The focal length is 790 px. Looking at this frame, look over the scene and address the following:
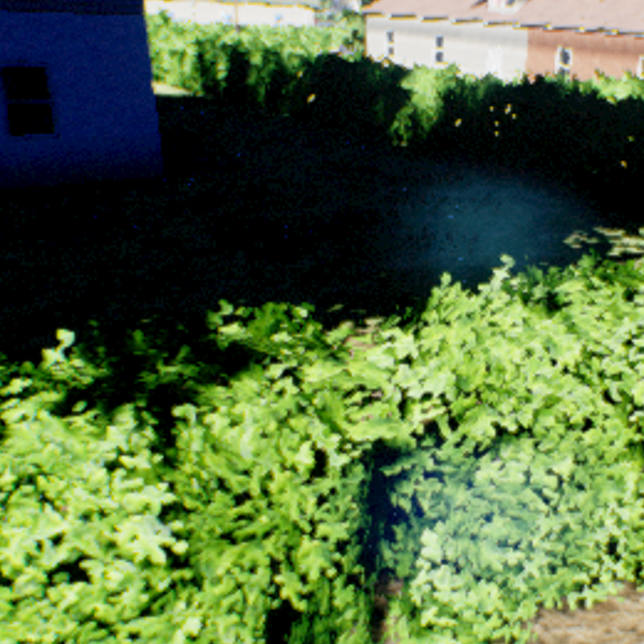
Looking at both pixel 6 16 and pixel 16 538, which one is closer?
pixel 16 538

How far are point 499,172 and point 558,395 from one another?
1764 cm

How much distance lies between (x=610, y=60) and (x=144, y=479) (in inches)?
1331

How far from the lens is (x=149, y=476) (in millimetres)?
3916

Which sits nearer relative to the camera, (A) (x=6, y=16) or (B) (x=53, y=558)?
(B) (x=53, y=558)

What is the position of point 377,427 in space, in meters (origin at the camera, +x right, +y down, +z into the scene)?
(0.31, 0.54, 4.04)

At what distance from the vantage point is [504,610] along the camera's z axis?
526 cm

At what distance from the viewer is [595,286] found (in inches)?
217

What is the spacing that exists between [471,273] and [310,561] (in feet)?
30.6

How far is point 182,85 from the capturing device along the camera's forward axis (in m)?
38.0

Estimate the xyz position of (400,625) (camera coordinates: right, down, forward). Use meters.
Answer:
(0.56, 2.09, 5.38)

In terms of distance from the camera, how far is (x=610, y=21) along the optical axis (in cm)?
3248

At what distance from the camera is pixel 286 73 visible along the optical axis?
29.8 meters

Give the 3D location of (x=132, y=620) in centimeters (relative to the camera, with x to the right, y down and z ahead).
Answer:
(-84, 139, 389)

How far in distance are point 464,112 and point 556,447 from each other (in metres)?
20.7

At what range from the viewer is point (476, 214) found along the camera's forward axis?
16722 millimetres

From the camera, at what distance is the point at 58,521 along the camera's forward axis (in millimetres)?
3752

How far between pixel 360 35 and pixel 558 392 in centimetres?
5082

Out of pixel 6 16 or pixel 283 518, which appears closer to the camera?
pixel 283 518

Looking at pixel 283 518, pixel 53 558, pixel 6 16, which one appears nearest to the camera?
pixel 53 558

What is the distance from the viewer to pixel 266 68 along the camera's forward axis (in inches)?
1206

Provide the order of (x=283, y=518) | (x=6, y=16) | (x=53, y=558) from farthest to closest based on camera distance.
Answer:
(x=6, y=16)
(x=283, y=518)
(x=53, y=558)

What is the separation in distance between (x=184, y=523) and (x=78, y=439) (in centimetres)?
62
